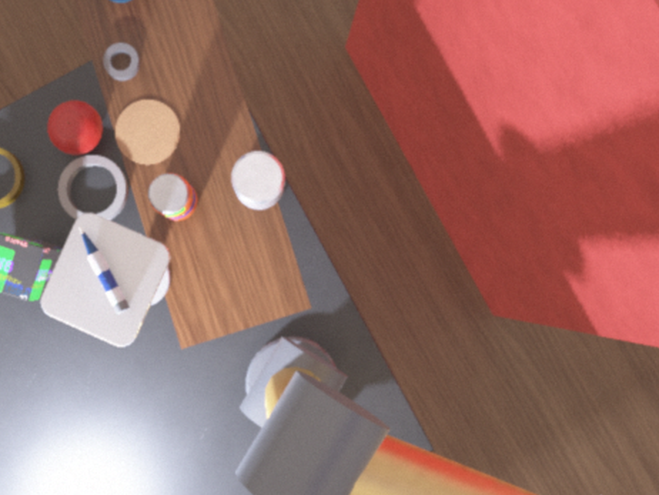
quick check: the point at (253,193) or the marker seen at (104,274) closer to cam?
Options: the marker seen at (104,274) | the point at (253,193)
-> the marker seen at (104,274)
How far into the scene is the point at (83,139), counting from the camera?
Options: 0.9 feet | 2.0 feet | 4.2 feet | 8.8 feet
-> 4.2 feet
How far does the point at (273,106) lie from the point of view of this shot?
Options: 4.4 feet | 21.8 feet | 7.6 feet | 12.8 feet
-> 7.6 feet
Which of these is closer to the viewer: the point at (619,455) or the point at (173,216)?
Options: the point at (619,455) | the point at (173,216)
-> the point at (173,216)
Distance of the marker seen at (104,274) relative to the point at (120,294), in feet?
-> 0.1 feet
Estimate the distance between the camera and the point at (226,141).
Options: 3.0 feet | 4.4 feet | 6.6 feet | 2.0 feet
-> 4.4 feet
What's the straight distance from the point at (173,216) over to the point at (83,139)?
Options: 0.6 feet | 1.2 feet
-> 0.6 feet
